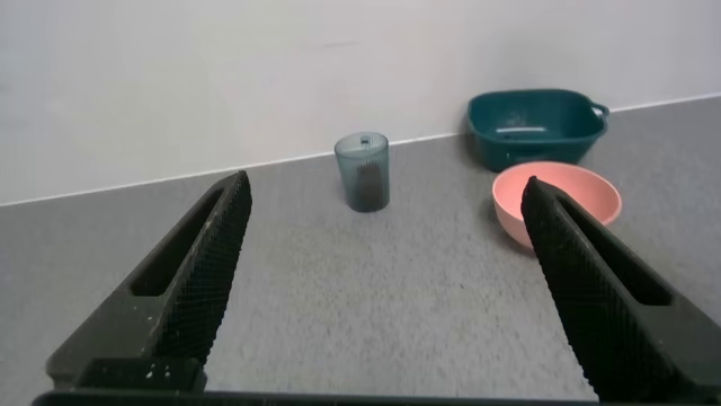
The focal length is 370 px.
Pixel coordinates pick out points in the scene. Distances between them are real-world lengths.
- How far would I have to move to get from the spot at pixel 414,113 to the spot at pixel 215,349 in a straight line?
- 55.5 centimeters
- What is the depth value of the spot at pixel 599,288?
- 8.1 centimeters
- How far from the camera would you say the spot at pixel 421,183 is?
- 64.6 centimeters
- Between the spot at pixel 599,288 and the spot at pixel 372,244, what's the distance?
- 45.9 centimeters
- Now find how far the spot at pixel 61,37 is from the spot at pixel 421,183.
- 68.8 centimeters
